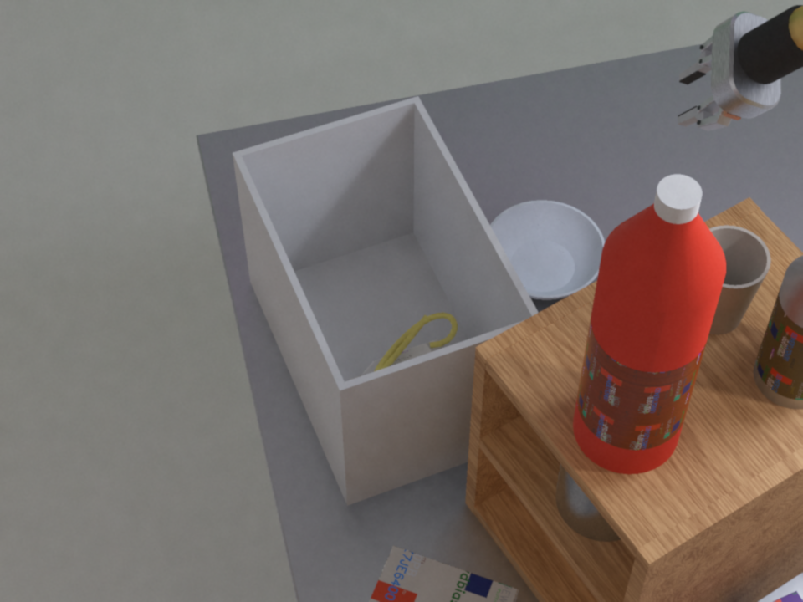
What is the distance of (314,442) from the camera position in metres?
1.62

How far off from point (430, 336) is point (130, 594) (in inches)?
30.21

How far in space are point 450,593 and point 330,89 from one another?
1436mm

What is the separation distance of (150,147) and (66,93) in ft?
0.67

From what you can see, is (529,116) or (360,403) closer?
(360,403)

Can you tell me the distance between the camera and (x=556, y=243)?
1766mm

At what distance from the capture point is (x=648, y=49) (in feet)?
9.27

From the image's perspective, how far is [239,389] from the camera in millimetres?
2416

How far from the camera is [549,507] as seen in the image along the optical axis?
4.635ft

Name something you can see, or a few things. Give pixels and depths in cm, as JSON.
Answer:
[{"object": "bowl", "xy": [549, 247], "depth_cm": 176.3}]

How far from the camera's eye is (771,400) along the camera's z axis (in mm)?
1317

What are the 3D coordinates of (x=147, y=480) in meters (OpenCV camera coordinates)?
(-0.376, 0.266, 2.325)

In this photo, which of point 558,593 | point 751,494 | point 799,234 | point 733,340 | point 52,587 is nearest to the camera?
point 751,494

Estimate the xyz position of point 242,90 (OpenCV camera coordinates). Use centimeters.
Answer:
(-28.0, -37.1, 277.0)

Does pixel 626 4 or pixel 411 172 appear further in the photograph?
pixel 626 4

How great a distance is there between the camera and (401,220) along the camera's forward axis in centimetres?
175.0

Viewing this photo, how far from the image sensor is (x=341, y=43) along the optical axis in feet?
9.30

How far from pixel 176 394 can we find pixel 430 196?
2.884 feet
